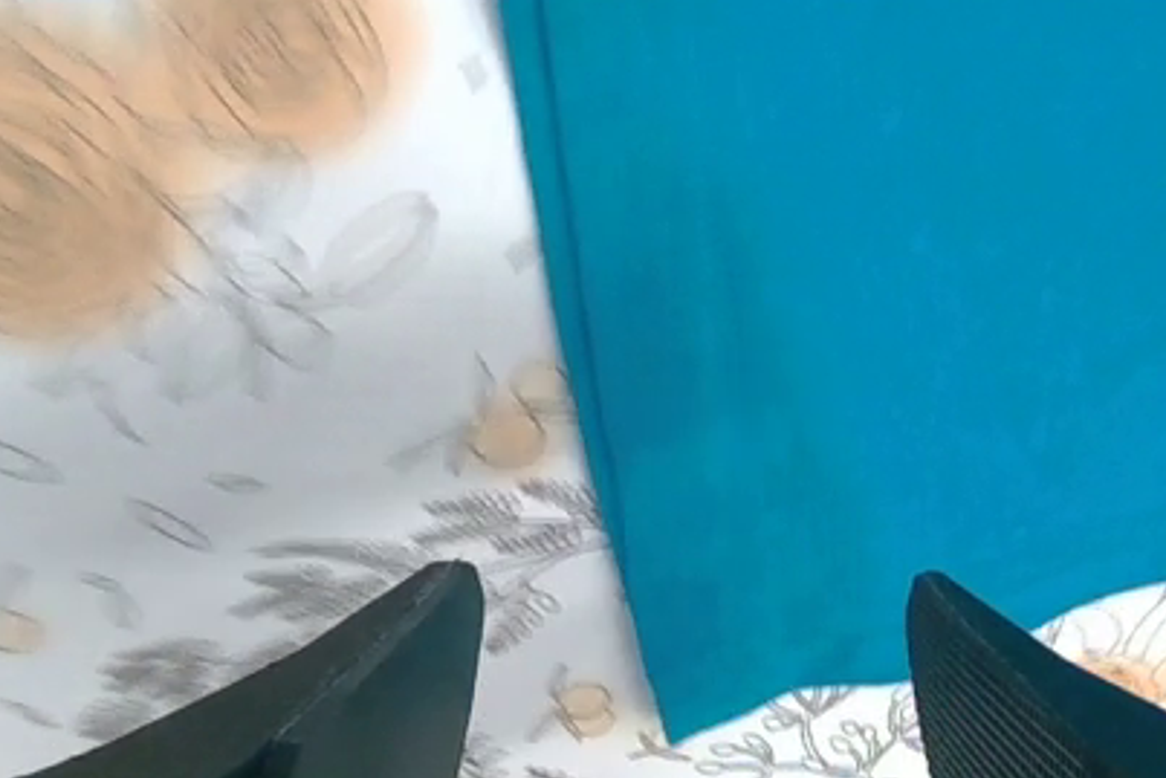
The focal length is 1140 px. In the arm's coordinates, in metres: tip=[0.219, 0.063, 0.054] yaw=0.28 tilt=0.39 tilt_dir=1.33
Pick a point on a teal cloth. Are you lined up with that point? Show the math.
Teal cloth: pixel (1086, 169)
Where the gripper would land: (634, 423)
Gap right in the picture ≈ 0.071 m
Gap up in the picture ≈ 0.039 m
Picture right, in the arm's axes = (cos(yaw), sin(yaw)) = (cos(0.28), sin(0.28)) = (0.961, 0.276)
Picture up, in the arm's axes = (-sin(yaw), cos(yaw)) = (-0.276, 0.961)
Move = gap right × picture right + gap up × picture up = 0.071 × (0.961, 0.276) + 0.039 × (-0.276, 0.961) = (0.057, 0.057) m
New position = tip + move = (0.219, 0.063) + (0.057, 0.057) = (0.276, 0.120) m
Distance to move = √(0.057² + 0.057²) = 0.081 m
Lined up (within 0.02 m)? 0.081 ≥ 0.02, so no
